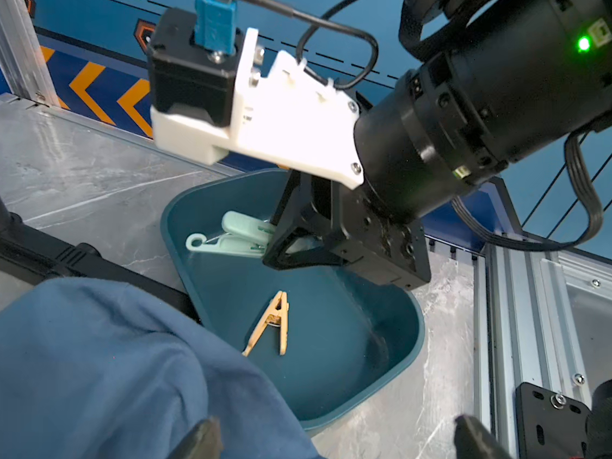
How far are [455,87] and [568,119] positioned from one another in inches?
1.70

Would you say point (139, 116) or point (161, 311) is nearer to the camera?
point (161, 311)

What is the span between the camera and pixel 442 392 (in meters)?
0.33

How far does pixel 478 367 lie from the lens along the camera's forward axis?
35.8 centimetres

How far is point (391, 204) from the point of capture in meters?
0.17

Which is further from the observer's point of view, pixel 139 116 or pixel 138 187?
pixel 139 116

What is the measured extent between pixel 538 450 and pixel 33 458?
350 mm

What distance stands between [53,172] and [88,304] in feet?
1.11

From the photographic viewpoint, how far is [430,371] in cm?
34.1

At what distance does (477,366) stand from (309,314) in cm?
17.9

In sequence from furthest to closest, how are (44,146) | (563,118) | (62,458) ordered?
(44,146) → (62,458) → (563,118)

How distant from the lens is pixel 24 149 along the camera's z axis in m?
0.49

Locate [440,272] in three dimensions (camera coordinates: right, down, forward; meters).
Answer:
(0.164, 0.048, 0.428)

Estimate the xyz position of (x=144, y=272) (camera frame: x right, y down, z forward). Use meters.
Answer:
(-0.159, 0.041, 0.386)

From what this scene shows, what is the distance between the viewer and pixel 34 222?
0.41 m

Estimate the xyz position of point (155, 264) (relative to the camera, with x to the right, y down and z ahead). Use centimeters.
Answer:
(-15.2, 3.4, 39.5)

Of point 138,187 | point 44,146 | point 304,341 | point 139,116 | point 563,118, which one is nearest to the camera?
point 563,118

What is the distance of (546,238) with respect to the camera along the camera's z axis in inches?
18.89

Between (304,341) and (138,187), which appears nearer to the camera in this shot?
(304,341)

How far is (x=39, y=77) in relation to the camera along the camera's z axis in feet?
1.98

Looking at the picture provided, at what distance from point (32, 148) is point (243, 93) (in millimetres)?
476

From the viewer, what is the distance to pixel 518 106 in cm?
12.9

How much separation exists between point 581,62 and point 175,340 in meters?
0.21
